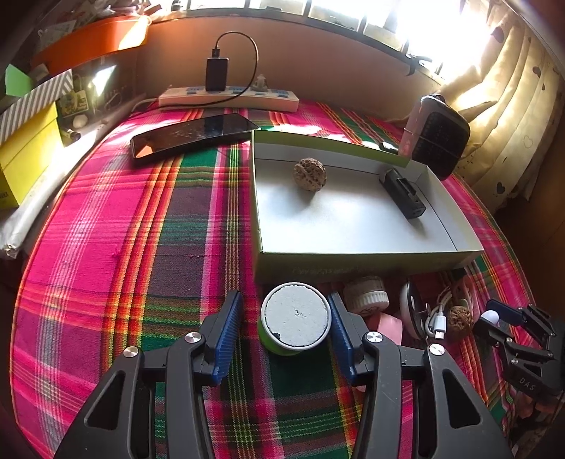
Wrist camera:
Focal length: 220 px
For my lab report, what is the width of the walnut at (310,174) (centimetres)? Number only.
3.1

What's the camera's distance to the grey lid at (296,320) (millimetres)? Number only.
95

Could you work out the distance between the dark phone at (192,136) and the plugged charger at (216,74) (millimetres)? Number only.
180

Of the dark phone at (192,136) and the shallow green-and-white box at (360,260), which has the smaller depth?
shallow green-and-white box

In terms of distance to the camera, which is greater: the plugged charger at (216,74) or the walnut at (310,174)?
plugged charger

